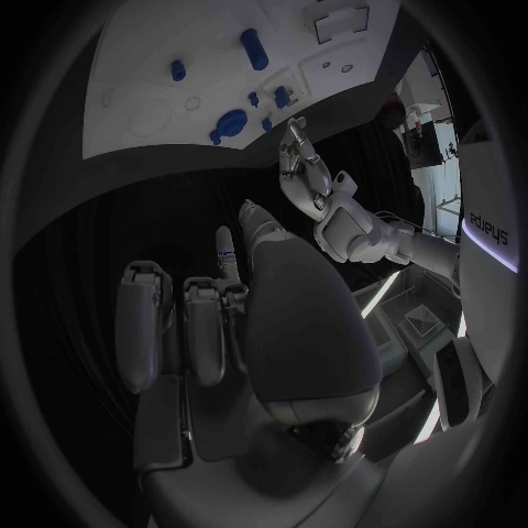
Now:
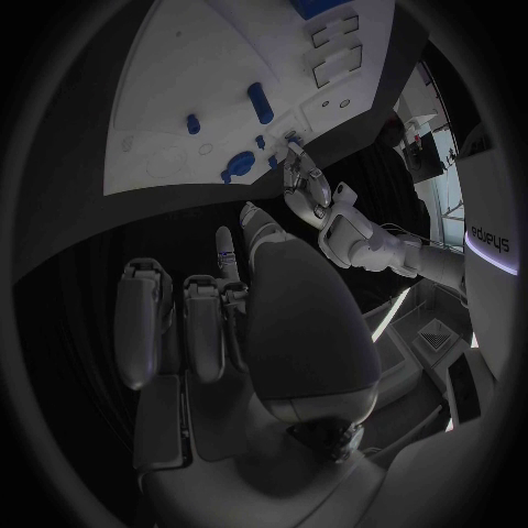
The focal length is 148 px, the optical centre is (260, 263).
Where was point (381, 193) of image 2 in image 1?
[377, 173]
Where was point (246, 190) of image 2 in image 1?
[238, 157]
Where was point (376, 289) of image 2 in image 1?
[367, 268]
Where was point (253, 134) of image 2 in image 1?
[246, 90]
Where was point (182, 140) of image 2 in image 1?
[166, 91]
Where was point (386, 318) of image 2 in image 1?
[374, 298]
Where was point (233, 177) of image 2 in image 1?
[223, 139]
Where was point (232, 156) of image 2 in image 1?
[222, 114]
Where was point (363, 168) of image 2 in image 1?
[360, 146]
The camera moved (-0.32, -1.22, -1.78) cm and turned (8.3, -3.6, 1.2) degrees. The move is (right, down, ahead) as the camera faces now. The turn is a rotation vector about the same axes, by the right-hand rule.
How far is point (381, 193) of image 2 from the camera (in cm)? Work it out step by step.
Match in image 1: (377, 173)
Lens distortion: too large to triangulate
Depth by eye: about 98.6 cm
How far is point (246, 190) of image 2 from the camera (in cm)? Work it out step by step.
Match in image 1: (238, 157)
Lens distortion: too large to triangulate
Depth by eye: about 51.6 cm
